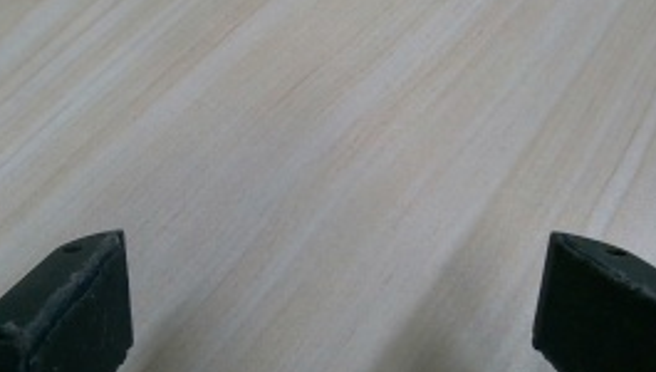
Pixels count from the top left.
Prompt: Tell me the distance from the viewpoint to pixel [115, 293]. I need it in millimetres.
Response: Approximately 81 millimetres

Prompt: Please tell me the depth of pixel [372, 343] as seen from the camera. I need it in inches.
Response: Approximately 4.6 inches

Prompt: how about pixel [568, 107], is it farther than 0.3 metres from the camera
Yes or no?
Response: No

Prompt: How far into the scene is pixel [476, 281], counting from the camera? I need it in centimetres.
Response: Approximately 12.7 centimetres

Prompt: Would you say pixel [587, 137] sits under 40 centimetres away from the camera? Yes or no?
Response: Yes

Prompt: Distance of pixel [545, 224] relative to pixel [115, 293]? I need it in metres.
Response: Approximately 0.104 metres

